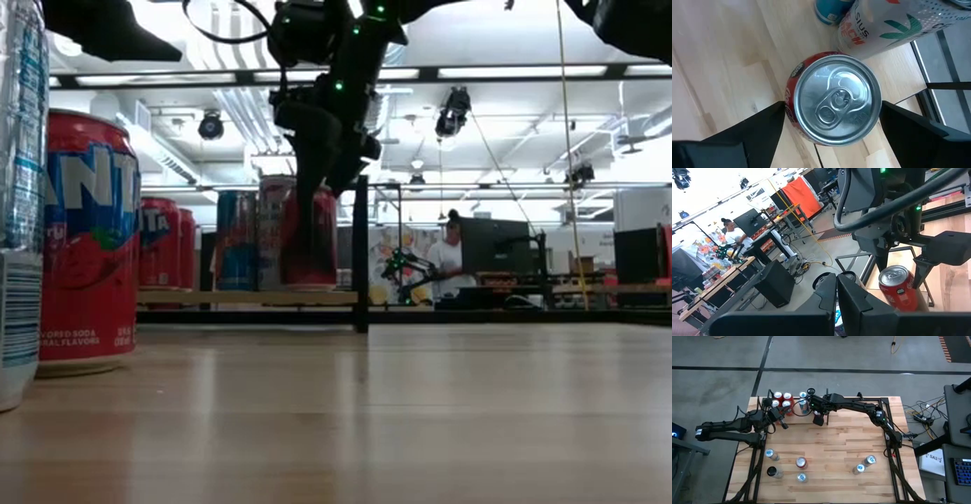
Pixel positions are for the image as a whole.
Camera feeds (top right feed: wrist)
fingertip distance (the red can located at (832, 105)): 1.9 centimetres
